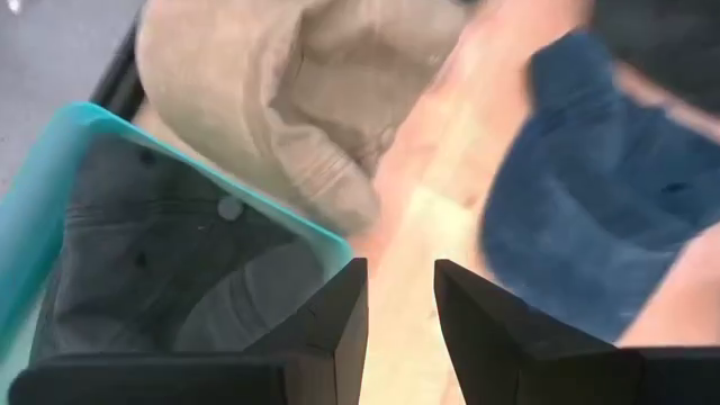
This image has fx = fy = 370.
[INFO] approach-axis distance from the fingertips to the dark grey hat at 169,270 (cm): 10
[INFO] the dark grey hat at 169,270 lateral offset from jaws (cm; count right as positive): -13
